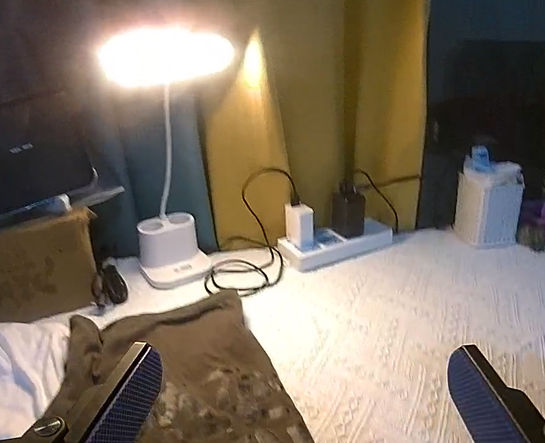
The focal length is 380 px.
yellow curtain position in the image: (308,22)
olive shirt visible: Yes
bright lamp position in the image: (166,55)
